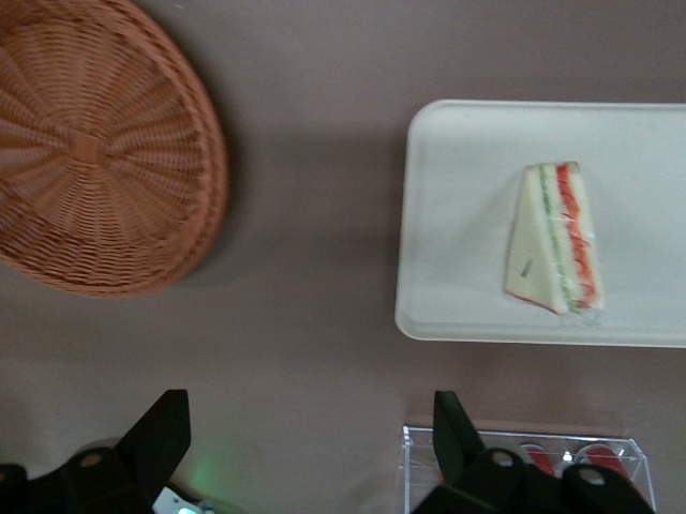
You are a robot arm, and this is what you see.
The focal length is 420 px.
Out of the basket at (97, 150) and the spot at (493, 341), the one further from the camera is the spot at (493, 341).
The camera is separated from the tray at (461, 214) by 0.429 m.
Seen from the camera, the spot at (630, 343) lies further off than the sandwich at (557, 241) by about 0.115 m.
The distance between the lens and the spot at (297, 61) is 0.374 m.
From the lens, the spot at (423, 23) is about 0.357 m away.
Looking through the camera, the spot at (3, 184) is about 0.424 m away.
Between the spot at (125, 20) and the spot at (179, 223), the lens is nearest to the spot at (125, 20).
Taking depth into account, the sandwich at (557, 241) and the basket at (97, 150) are 0.444 m apart.
